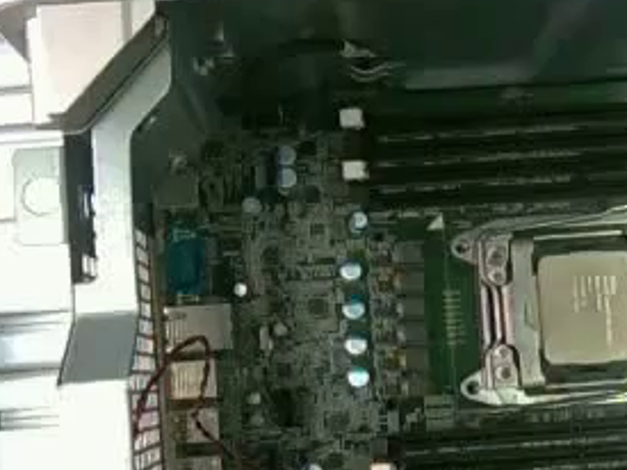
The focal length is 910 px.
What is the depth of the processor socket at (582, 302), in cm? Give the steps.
Physical size ≈ 7.1 cm
Endpoints: (577, 217), (589, 397)
Size in the image = √((589 - 577)² + (397 - 217)²) = 180 px
Depth = focal length × physical size / size in the image = 910 × 7.1 / 180 = 35.9 cm
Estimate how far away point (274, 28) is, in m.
0.286
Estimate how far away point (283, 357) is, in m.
0.357
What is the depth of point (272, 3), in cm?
25.9
